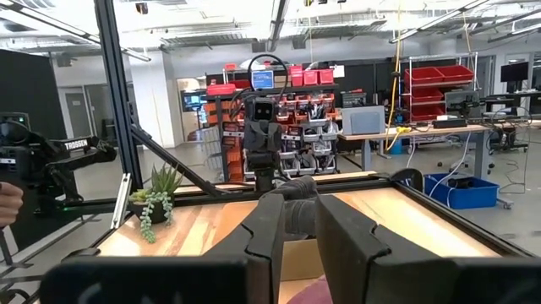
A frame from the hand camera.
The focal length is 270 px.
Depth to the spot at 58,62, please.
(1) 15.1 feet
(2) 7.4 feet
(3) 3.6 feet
1

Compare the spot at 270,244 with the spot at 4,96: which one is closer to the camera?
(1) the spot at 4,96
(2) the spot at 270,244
2

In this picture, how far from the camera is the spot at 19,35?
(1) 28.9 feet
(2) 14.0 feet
2

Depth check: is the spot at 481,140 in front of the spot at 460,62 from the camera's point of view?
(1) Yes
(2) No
1

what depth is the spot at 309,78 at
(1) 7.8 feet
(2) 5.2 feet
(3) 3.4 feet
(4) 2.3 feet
1

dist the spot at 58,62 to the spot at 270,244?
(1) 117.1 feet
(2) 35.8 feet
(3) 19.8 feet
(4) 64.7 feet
3

